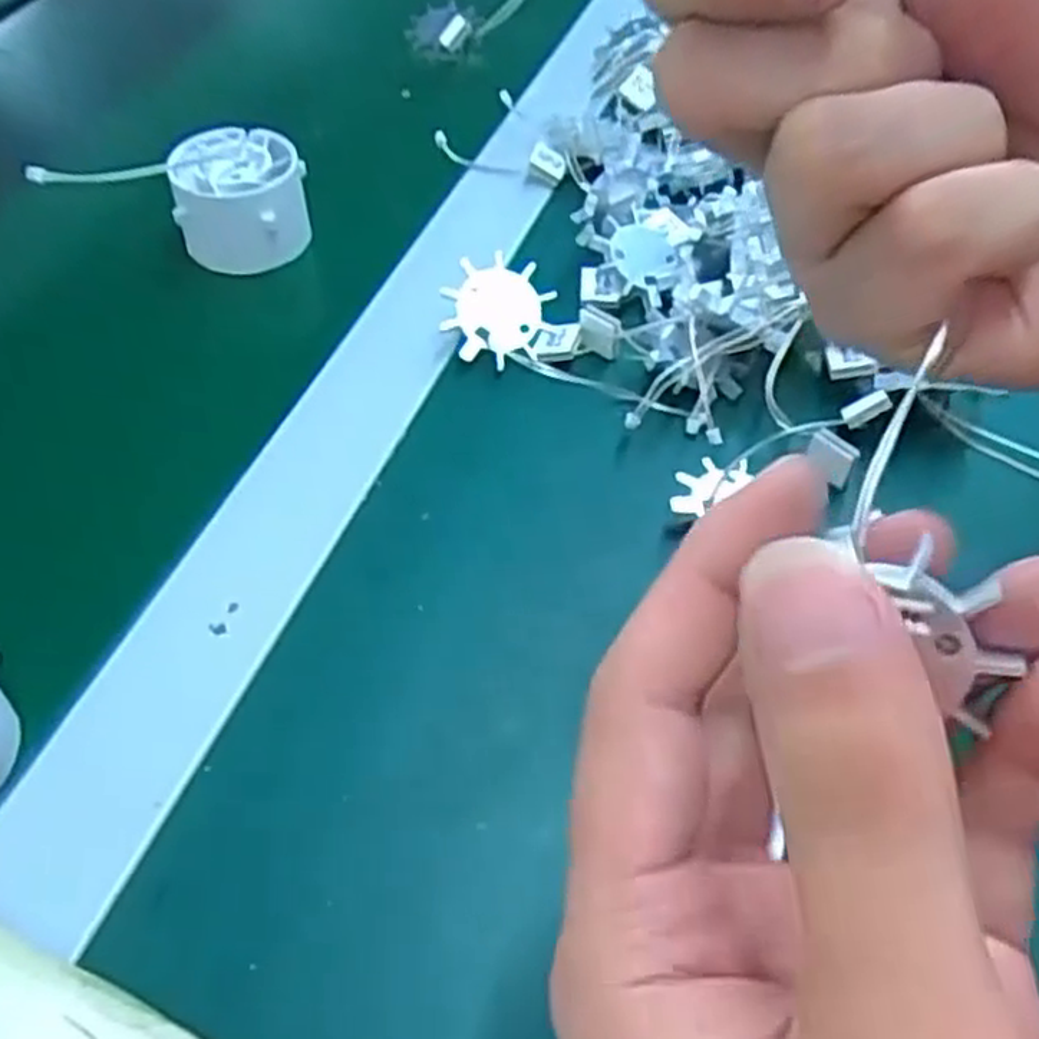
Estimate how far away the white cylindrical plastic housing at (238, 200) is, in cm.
39.7
